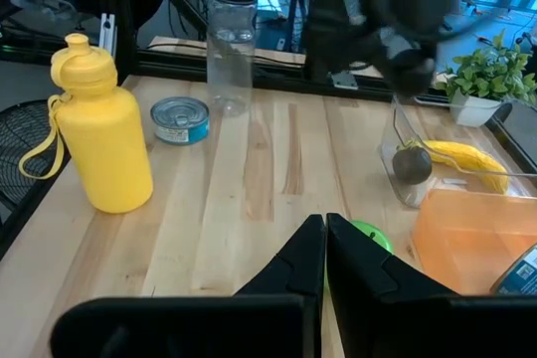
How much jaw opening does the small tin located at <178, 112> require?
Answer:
Approx. 7.7 centimeters
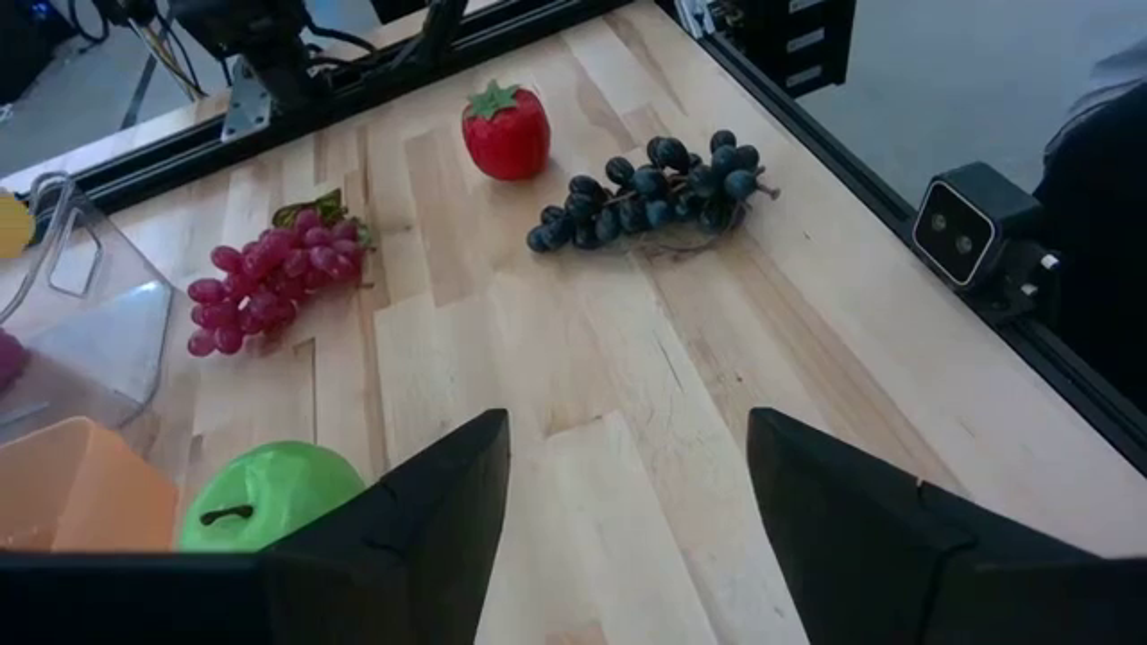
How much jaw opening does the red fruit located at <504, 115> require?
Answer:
Approx. 6.1 centimeters
